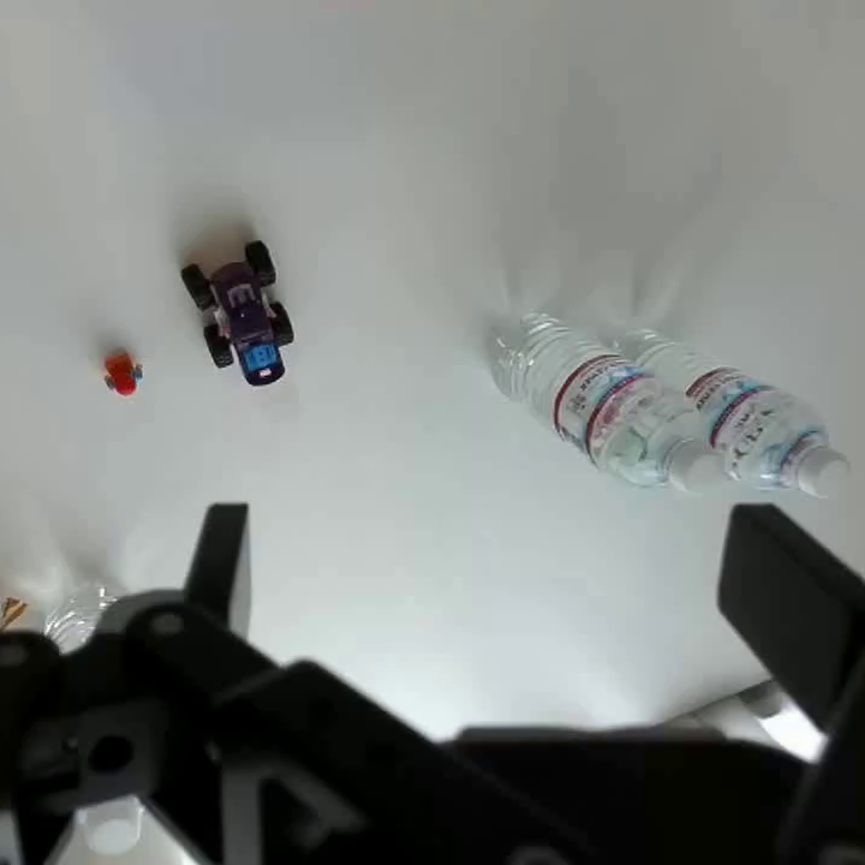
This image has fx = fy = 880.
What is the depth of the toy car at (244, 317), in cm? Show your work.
Physical span: about 7.4 cm
Opposite edges: (225, 265), (268, 383)
Span in pixels = sqrt((268 - 225)^2 + (383 - 265)^2) = 126 px
Depth = focal length * physical span / span in pixels = 880 * 7.4 / 126 = 51.7 cm
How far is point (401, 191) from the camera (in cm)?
55.4
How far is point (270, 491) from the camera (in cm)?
61.6
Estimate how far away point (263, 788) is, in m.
0.094
